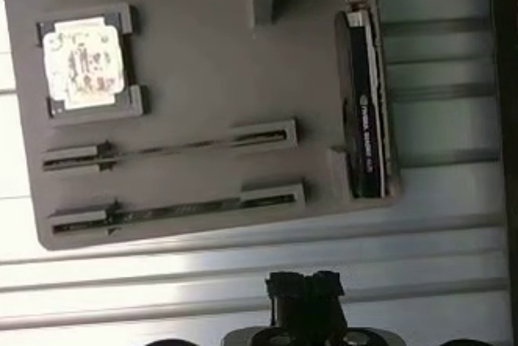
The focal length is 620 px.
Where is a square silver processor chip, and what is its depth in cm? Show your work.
Pixel: (83, 58)
Edges: (78, 19), (89, 107)
Size in pixels = sqrt((89 - 78)^2 + (107 - 19)^2) = 89 px
Actual size ≈ 5.0 cm
Depth = focal length * actual size / size in pixels = 620 * 5.0 / 89 = 34.8 cm
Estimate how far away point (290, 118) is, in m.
0.36
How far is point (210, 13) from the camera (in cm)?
35.9
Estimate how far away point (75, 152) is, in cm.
34.0
